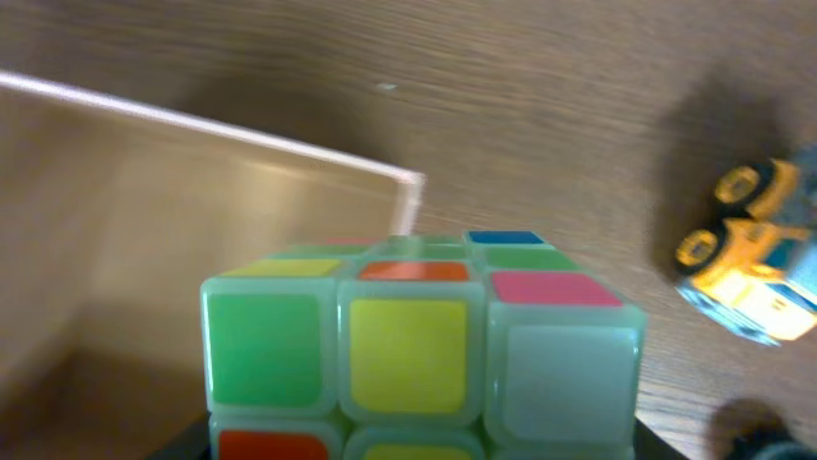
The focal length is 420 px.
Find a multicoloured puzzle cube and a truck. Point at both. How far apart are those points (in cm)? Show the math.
Multicoloured puzzle cube: pixel (404, 346), depth ≈ 5.8 cm
Truck: pixel (744, 257), depth ≈ 20.6 cm
Offset in the image plane ≈ 17.1 cm
Depth offset = 20.6 − 5.8 = 14.8 cm
Distance = √(offset in the image plane² + depth offset²) = √(17.1² + 14.8²) = 22.6 cm
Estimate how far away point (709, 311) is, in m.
0.229
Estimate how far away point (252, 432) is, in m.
0.062
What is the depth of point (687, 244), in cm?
24.3
